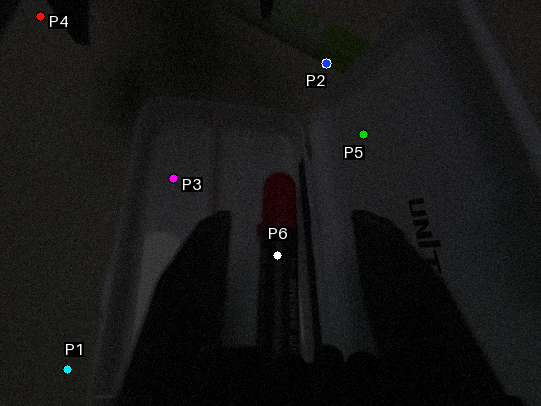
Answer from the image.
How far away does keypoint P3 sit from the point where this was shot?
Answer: Roughly 15.8 centimeters.
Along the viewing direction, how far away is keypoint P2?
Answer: 22.2 centimeters from the camera.
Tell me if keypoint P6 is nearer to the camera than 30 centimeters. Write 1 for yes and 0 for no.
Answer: 1
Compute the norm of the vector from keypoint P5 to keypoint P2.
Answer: Somewhere around 10.3 centimeters.
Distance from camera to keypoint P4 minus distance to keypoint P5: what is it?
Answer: Looks like 4.8 centimeters.
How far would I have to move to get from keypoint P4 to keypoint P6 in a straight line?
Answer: The distance is about 19.5 centimeters.
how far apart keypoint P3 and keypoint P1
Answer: roughly 8.7 centimeters
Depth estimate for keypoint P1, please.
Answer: Estimated at 11.9 centimeters.
